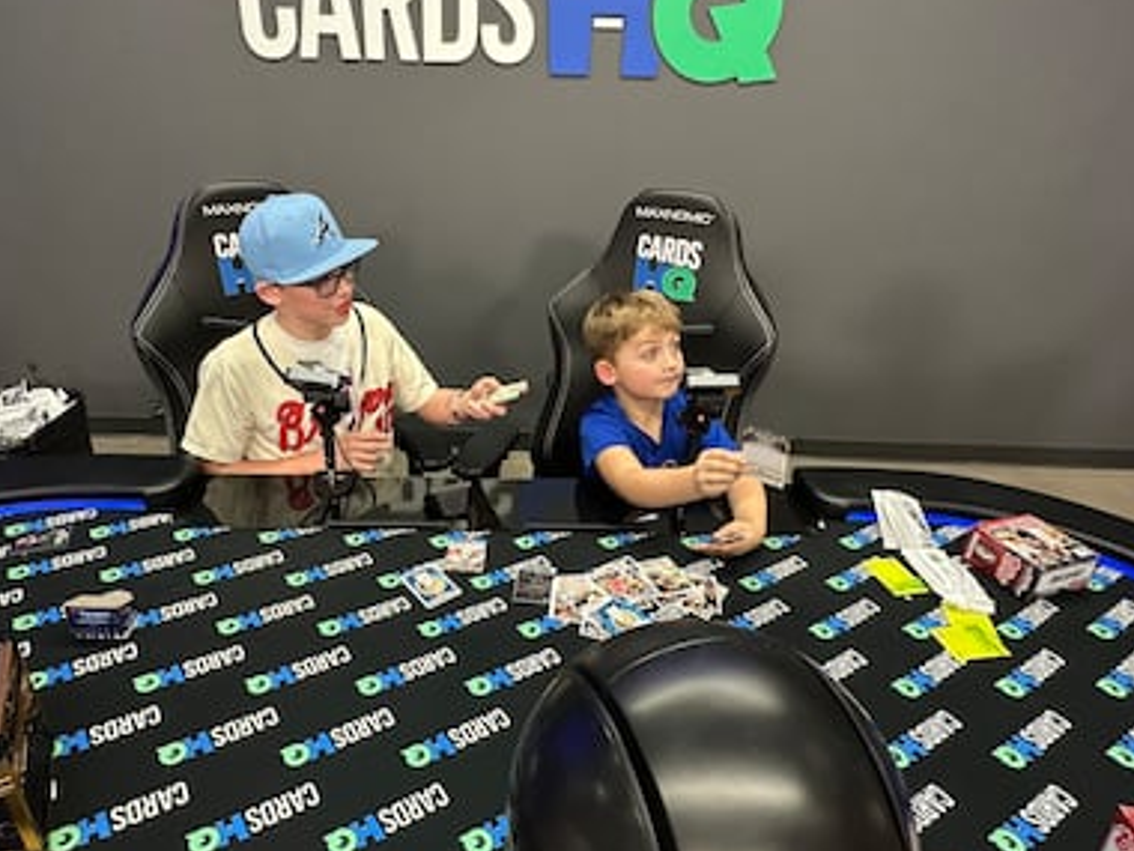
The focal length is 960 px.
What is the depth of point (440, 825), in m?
1.01
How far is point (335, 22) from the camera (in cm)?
250.8
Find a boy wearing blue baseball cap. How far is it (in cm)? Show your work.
Location: (311, 359)
Opposite edges: (284, 195), (344, 470)
Size in the image = sqrt((344 - 284)^2 + (470 - 195)^2) = 281 px
True size: about 52.1 cm
Distance = focal length * true size / size in the image = 960 * 52.1 / 281 = 178.0 cm
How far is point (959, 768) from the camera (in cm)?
109.1
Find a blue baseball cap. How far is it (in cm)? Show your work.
Location: (296, 240)
Opposite edges: (240, 234), (374, 246)
Size in the image = sqrt((374 - 240)^2 + (246 - 234)^2) = 135 px
True size: about 23.1 cm
Distance = focal length * true size / size in the image = 960 * 23.1 / 135 = 164.3 cm
